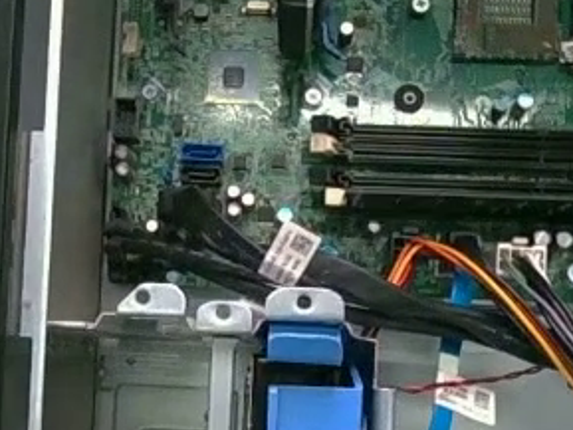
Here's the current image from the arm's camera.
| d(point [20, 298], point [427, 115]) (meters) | 0.208 |
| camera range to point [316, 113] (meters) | 0.328 |
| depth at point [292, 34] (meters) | 0.286 |
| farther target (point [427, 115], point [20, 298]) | point [427, 115] |
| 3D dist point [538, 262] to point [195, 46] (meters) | 0.160 |
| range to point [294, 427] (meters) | 0.171 |
